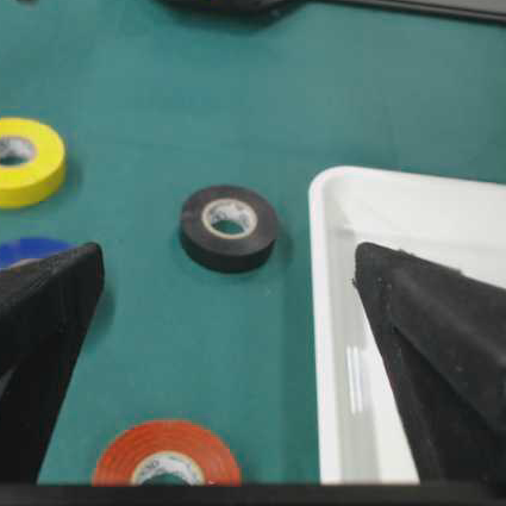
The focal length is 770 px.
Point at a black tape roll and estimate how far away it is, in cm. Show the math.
Pixel: (216, 207)
Endpoints: (181, 229), (278, 229)
Size in the image = 278 - 181 = 97 px
Physical size: about 6.2 cm
Depth = focal length * physical size / size in the image = 770 * 6.2 / 97 = 49.2 cm
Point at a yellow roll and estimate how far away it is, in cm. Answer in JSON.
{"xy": [8, 161], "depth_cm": 52.9}
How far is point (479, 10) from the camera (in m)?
0.775
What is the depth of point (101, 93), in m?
0.612
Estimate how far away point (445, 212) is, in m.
0.533
